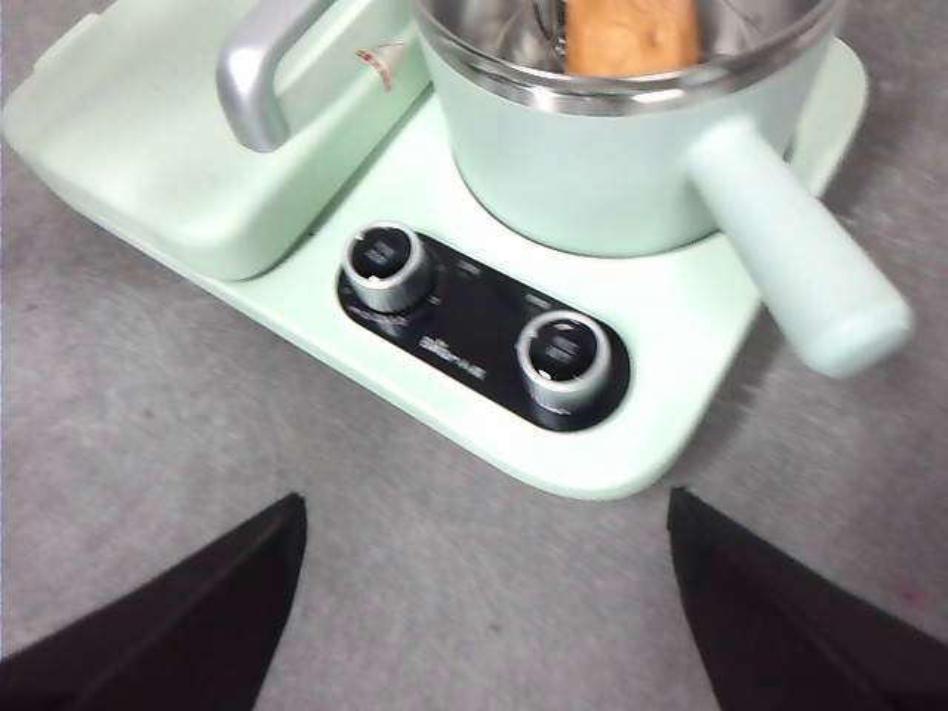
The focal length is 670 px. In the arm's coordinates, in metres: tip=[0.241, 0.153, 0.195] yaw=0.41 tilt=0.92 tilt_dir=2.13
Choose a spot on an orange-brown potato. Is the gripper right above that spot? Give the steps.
Orange-brown potato: pixel (616, 37)
Spot straight below the gripper: (563, 643)
Gap right in the image: about 0.038 m
Gap up in the image: about 0.178 m
Image right, in the arm's axes = (cos(yaw), sin(yaw)) = (cos(0.41), sin(0.41)) = (0.917, 0.399)
Image up, in the arm's axes = (-sin(yaw), cos(yaw)) = (-0.399, 0.917)
Move = gap right * image right + gap up * image up = 0.038 * (0.917, 0.399) + 0.178 * (-0.399, 0.917) = (-0.036, 0.178) m
New position = tip + move = (0.241, 0.153) + (-0.036, 0.178) = (0.205, 0.331) m
Distance to move = sqrt((-0.036)^2 + 0.178^2) = 0.182 m
Lined up (within 0.02 m)? 0.182 >= 0.02, so no
